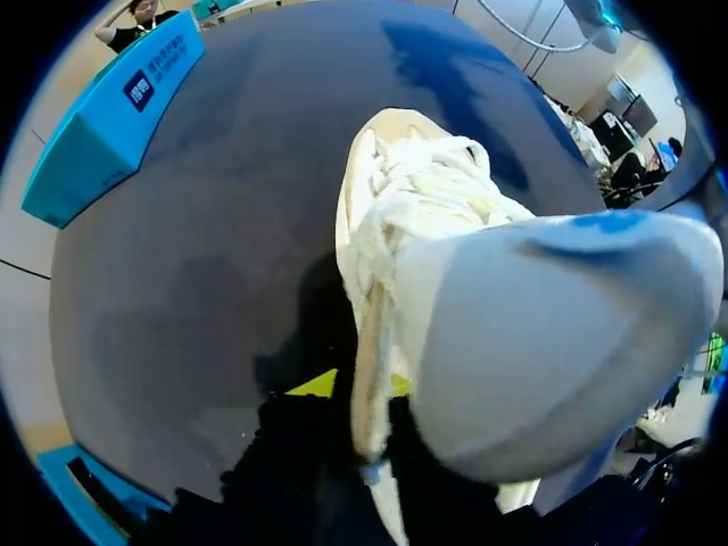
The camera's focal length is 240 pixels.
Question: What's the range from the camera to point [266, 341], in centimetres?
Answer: 15.6 centimetres.

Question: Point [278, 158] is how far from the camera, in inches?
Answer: 7.3 inches.

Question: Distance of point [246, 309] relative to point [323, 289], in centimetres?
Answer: 6.0 centimetres.

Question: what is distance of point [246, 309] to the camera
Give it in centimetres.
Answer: 15.9 centimetres.

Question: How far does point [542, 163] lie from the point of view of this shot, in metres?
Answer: 0.204 metres.

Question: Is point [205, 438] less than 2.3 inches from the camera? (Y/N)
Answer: N.

